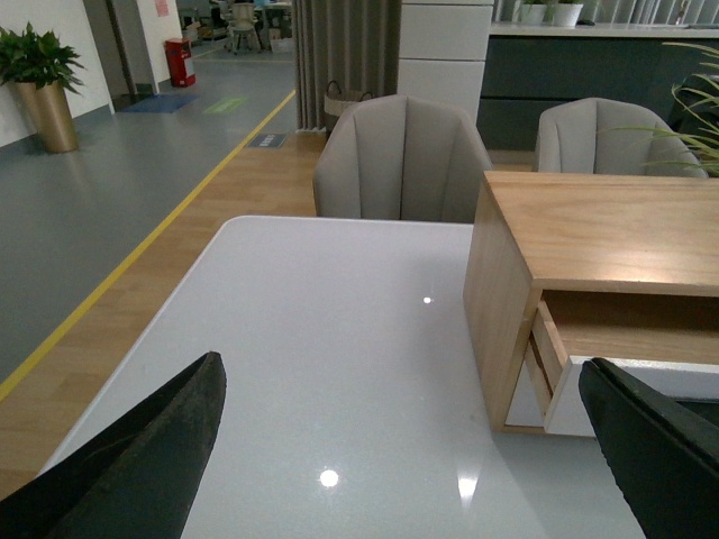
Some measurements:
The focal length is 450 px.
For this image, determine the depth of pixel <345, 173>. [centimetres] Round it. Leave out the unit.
105
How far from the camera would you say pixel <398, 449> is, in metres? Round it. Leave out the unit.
0.49
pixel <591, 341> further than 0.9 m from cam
Nope.
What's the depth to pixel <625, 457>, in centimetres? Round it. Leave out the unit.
9
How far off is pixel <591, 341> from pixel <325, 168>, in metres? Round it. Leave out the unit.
0.74
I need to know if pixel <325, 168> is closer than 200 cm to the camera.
Yep.
